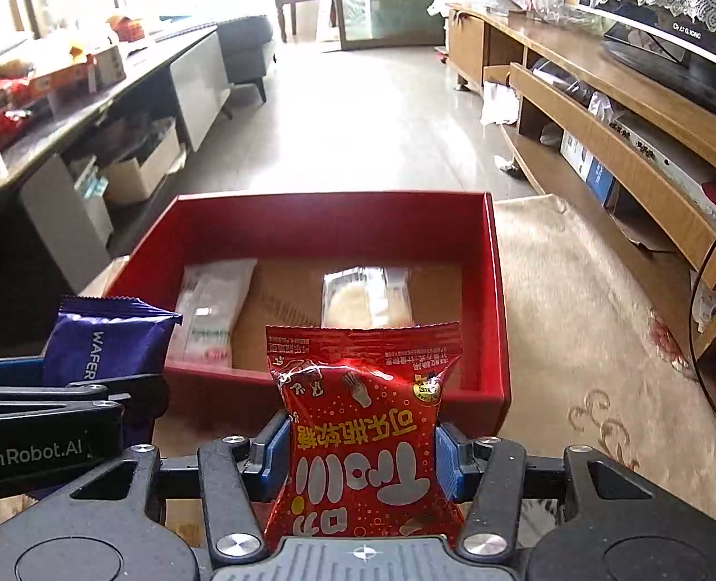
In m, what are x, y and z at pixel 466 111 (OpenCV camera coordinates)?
(0.381, -0.641, 1.359)

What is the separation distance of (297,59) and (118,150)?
1.76 metres

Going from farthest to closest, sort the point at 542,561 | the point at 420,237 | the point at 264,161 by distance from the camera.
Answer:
the point at 264,161
the point at 420,237
the point at 542,561

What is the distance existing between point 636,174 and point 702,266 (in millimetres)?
188

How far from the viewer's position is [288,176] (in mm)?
1081

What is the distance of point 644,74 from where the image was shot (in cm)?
52.3

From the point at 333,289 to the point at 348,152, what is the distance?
37.36 inches

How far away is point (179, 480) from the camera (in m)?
0.08

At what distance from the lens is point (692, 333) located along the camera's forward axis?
44.7 centimetres

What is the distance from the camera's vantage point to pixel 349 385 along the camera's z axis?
130mm

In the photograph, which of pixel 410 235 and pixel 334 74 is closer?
pixel 410 235

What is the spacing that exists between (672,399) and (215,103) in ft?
4.73

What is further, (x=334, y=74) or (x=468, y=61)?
(x=334, y=74)

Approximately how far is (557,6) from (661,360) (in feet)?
3.34

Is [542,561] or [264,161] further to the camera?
[264,161]

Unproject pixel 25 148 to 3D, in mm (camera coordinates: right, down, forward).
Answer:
(-520, -237, 475)

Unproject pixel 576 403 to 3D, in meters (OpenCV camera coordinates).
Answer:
(0.148, 0.074, 0.249)

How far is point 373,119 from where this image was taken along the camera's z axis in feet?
4.38

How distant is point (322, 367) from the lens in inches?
5.27

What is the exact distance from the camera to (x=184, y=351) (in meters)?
0.28

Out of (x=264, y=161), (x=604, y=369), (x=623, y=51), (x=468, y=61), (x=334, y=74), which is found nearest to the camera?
(x=604, y=369)

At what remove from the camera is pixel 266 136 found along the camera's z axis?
1.31 meters

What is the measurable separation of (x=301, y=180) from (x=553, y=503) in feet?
3.24
